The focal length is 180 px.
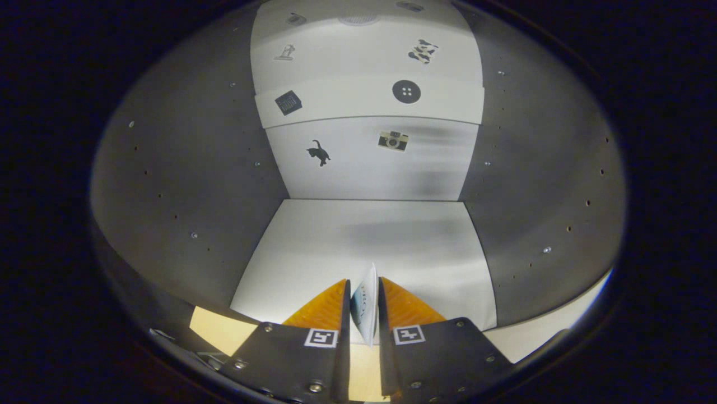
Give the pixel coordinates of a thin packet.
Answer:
(366, 308)

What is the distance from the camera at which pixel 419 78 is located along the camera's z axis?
182mm

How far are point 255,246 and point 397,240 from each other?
216mm

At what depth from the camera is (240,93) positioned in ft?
0.554

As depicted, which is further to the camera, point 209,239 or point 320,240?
point 320,240

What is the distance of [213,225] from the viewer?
164 millimetres

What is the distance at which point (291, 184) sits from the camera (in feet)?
1.103

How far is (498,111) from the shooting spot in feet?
0.486

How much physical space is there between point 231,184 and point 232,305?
0.614 ft

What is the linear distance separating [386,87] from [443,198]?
9.50 inches

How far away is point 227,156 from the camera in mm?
182

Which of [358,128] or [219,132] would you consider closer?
[219,132]

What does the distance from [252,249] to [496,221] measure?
1.135 ft

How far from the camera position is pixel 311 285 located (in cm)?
20.0

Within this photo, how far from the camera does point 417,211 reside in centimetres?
29.6

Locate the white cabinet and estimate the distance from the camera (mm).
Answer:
(370,235), 261 mm

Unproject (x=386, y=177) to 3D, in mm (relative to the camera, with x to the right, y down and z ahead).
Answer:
(41, -62, 309)

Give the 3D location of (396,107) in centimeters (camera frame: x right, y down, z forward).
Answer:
(4.8, -16.6, 22.1)

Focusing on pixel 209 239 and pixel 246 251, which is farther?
pixel 246 251
